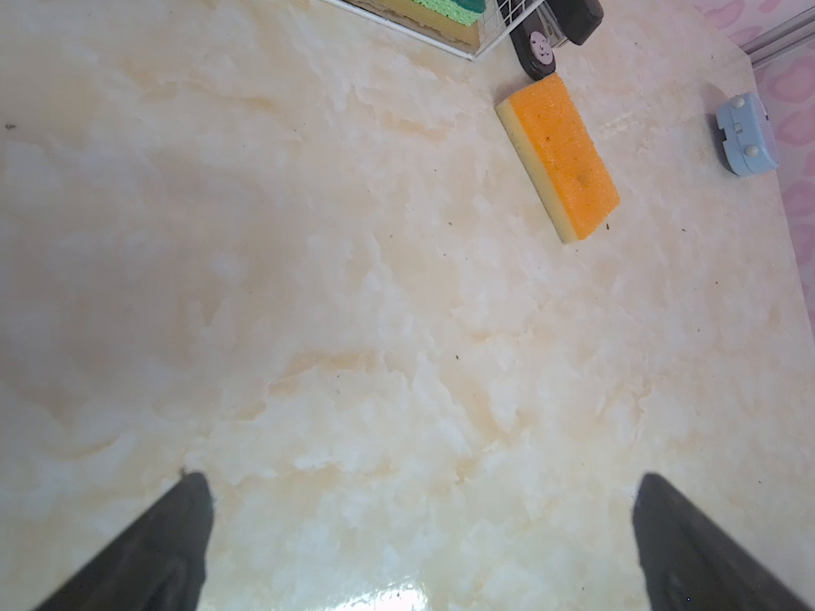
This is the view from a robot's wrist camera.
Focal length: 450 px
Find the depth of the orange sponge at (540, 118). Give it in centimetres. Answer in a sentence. The range from the camera to the orange sponge at (540, 118) is 34.3 centimetres.
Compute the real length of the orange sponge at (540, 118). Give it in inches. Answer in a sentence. The object referred to as the orange sponge at (540, 118) is roughly 4.5 inches long.
